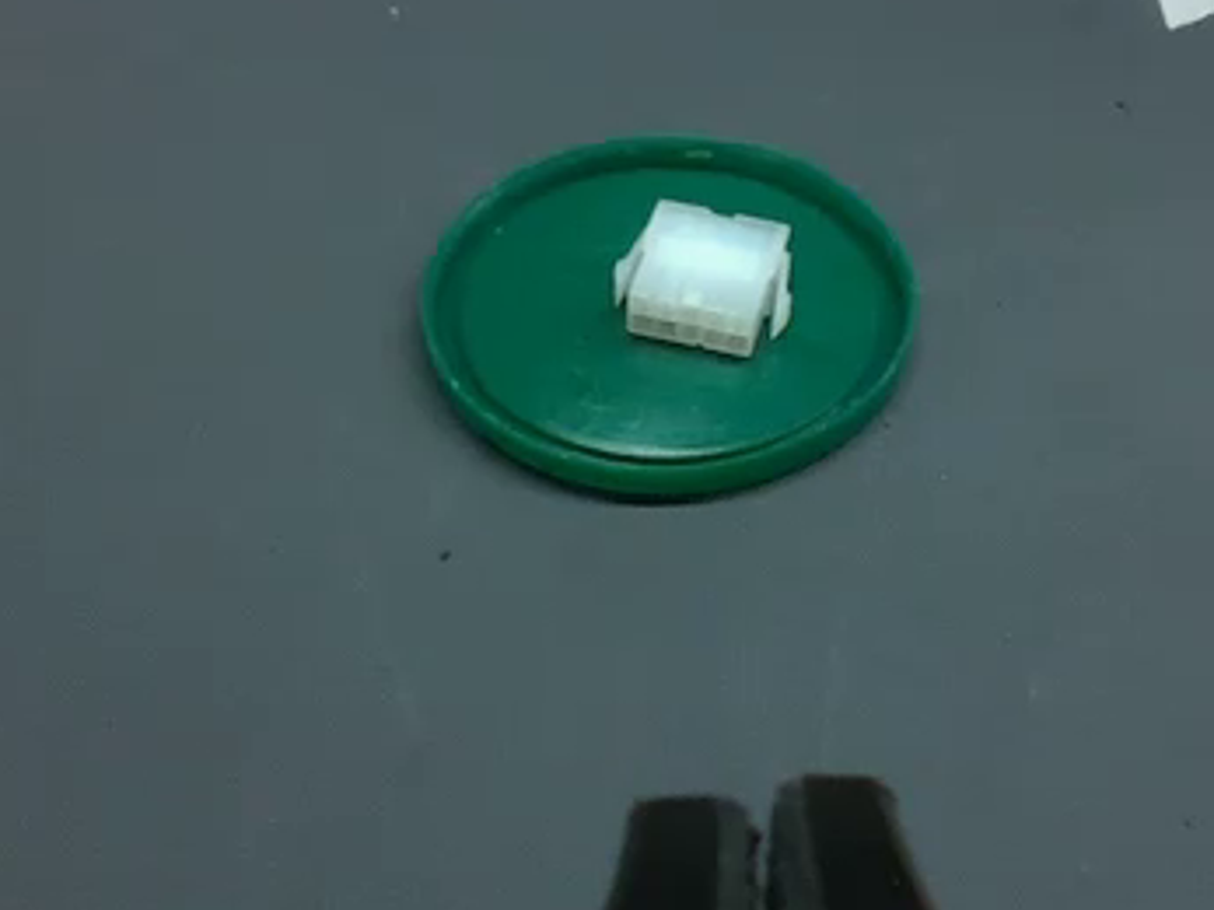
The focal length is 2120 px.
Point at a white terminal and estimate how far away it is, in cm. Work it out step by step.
Position in the image: (704, 278)
Edge pixels: (619, 261), (787, 295)
Apparent size = sqrt((787 - 619)**2 + (295 - 261)**2) = 171 px
Physical size ~ 3.1 cm
Distance = focal length * physical size / apparent size = 2120 * 3.1 / 171 = 38.4 cm
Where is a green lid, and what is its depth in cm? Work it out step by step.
Position in the image: (610, 411)
Edge pixels: (425, 316), (914, 316)
Apparent size = 914 - 425 = 489 px
Physical size ~ 8.7 cm
Distance = focal length * physical size / apparent size = 2120 * 8.7 / 489 = 37.7 cm
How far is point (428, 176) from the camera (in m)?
0.413
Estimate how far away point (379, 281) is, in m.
0.392
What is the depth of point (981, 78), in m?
0.435
